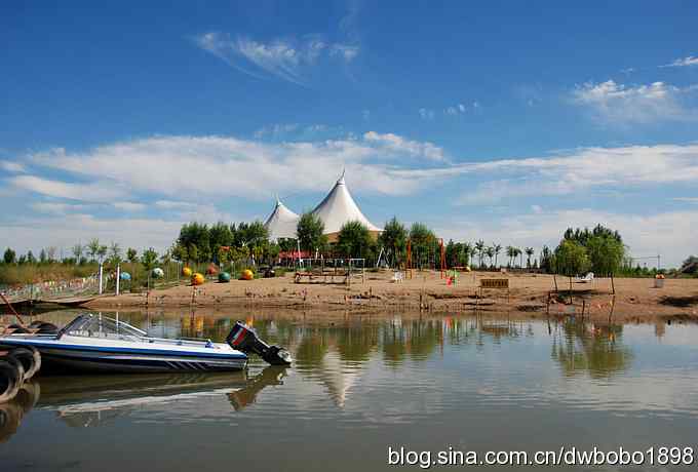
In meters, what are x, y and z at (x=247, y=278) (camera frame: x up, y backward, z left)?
(-3.48, -47.47, 8.26)

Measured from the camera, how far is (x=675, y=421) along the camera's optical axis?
1091cm

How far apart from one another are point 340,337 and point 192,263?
41114mm

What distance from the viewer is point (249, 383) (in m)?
14.1

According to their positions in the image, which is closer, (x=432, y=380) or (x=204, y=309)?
(x=432, y=380)

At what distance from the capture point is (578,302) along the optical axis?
115 feet

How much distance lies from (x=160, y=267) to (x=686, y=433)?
162 ft

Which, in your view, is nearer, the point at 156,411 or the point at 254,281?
the point at 156,411

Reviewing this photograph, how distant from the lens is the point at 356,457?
872cm

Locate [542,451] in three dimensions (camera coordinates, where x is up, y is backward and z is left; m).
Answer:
(-3.40, -9.15, -3.05)

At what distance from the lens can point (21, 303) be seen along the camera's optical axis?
110 ft

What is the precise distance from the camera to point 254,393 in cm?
1298

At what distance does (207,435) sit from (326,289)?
29.3m

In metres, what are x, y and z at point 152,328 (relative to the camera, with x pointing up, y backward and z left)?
(-3.86, -24.12, 8.16)

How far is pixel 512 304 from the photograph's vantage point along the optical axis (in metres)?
34.9

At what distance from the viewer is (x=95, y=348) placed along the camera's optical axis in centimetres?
1400

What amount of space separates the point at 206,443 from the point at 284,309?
2575cm

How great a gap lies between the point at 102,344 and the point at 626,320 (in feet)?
86.7

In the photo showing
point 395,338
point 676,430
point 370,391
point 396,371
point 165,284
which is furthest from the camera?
point 165,284

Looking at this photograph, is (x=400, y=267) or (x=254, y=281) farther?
(x=400, y=267)

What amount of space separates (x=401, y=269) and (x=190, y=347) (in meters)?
50.2

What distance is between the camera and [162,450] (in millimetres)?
8898

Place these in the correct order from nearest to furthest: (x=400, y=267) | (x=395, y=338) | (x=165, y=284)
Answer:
(x=395, y=338) → (x=165, y=284) → (x=400, y=267)
